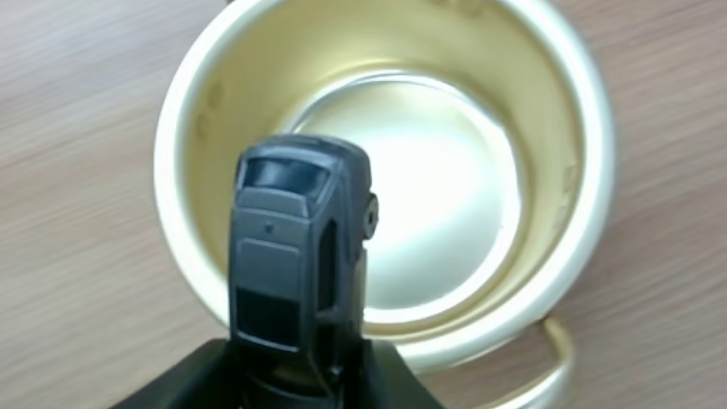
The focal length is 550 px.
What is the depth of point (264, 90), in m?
0.246
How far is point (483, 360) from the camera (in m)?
0.237
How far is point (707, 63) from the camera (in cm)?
25.7
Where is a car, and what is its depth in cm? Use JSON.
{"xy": [294, 291], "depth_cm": 10.1}
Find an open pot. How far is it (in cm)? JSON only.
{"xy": [500, 36], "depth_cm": 21.8}
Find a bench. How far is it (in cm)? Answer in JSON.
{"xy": [699, 334], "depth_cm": 22.9}
